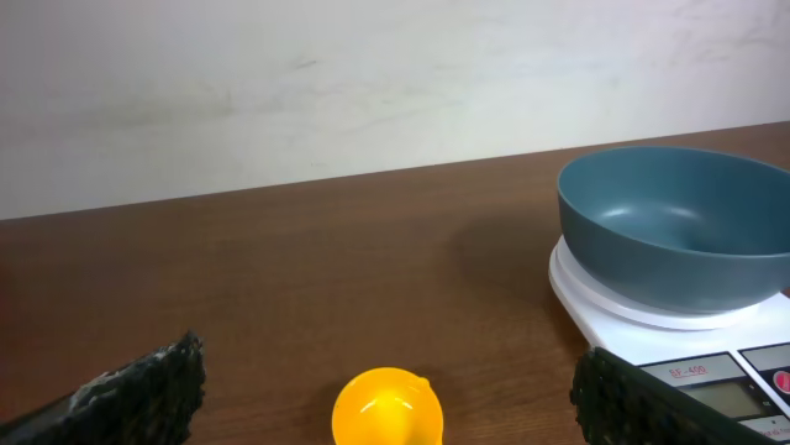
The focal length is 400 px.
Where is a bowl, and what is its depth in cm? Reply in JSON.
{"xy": [675, 211], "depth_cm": 35.5}
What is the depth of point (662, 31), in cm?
56.7
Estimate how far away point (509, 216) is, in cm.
47.8
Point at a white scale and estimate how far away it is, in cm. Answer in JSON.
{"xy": [717, 354], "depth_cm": 26.1}
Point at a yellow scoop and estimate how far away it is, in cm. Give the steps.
Location: (388, 409)
Edges: (335, 406), (440, 406)
Size in pixels = 440 - 335 = 105 px
Physical size ≈ 6.3 cm
Distance from the camera = focal length × physical size / size in pixels = 400 × 6.3 / 105 = 24.0 cm
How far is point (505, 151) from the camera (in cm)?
63.3
